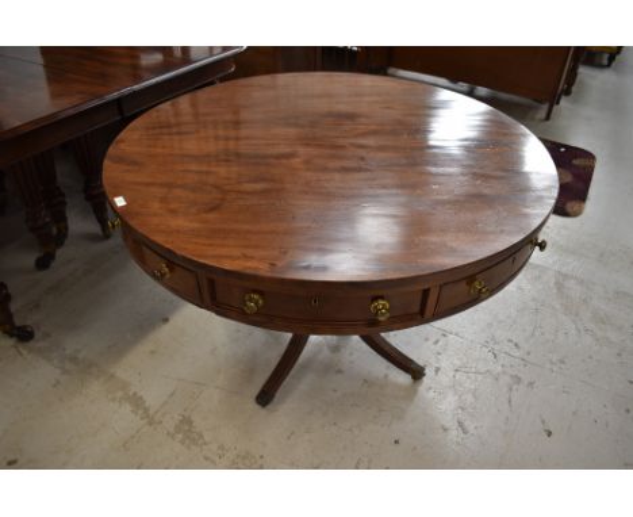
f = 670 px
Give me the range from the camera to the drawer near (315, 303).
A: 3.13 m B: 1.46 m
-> B
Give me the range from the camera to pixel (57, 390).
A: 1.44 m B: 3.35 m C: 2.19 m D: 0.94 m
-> C
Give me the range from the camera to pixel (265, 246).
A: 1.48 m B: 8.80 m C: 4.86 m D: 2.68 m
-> A
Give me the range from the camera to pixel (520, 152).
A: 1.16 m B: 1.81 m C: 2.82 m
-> B
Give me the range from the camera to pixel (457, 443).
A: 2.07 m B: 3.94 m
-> A
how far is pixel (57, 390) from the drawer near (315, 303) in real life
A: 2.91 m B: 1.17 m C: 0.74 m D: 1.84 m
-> B
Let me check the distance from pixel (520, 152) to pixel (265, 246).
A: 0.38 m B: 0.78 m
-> B
